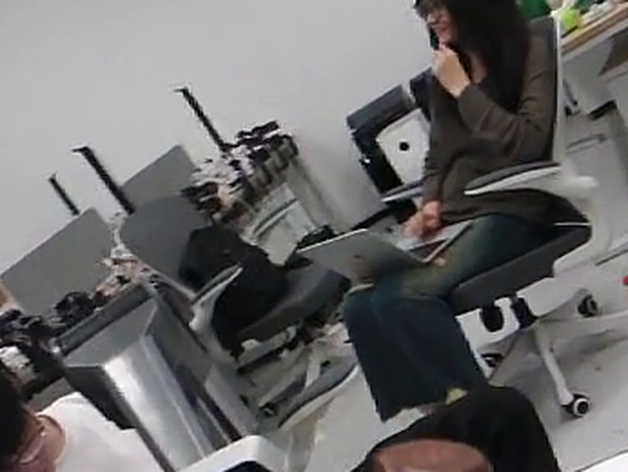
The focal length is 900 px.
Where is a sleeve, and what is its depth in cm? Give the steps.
Pixel: (521, 133)
Opposite edges: (481, 139), (555, 89)
Apparent size = sqrt((555 - 481)^2 + (139 - 89)^2) = 89 px
Real size: about 23.1 cm
Depth = focal length * real size / apparent size = 900 * 23.1 / 89 = 233.6 cm
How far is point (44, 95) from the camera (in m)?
4.369
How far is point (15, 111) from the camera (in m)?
4.399
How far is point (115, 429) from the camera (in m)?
1.678
